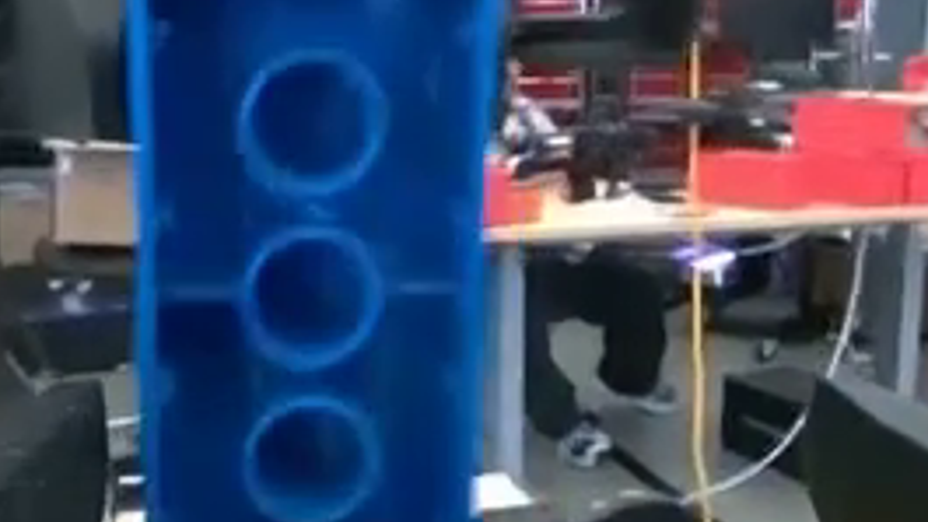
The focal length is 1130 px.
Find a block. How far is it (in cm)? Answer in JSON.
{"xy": [309, 278], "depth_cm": 11.0}
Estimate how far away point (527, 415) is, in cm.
318.3
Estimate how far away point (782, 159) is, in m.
2.707
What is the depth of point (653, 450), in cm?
313.9
